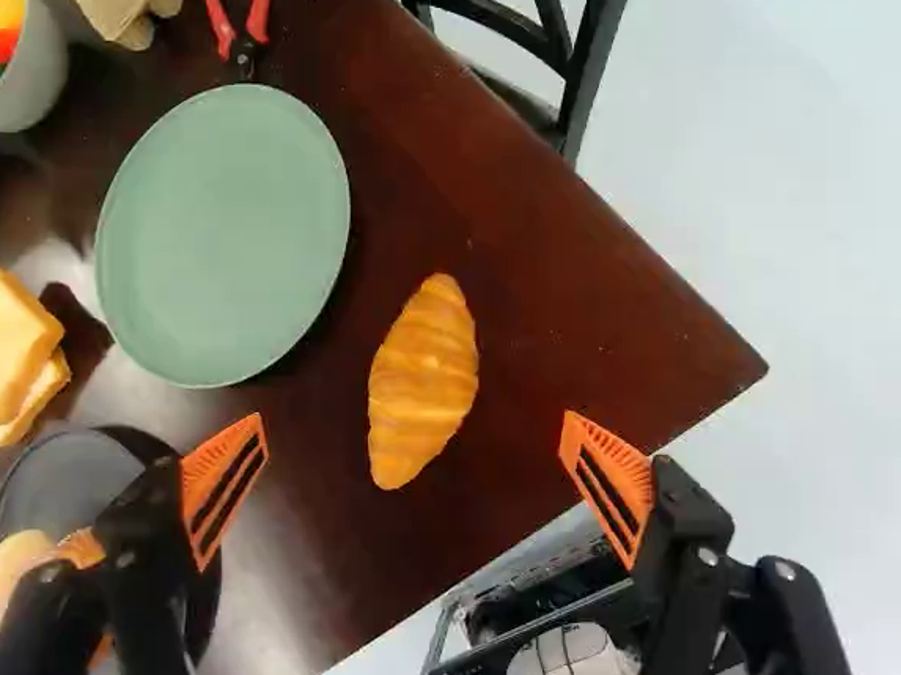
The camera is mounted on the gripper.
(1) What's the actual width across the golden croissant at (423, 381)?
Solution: roughly 2.7 in
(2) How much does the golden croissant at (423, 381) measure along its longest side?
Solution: roughly 4.8 in
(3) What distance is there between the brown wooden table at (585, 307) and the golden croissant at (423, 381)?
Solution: roughly 4.6 in
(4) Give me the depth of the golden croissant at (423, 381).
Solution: roughly 8.7 in
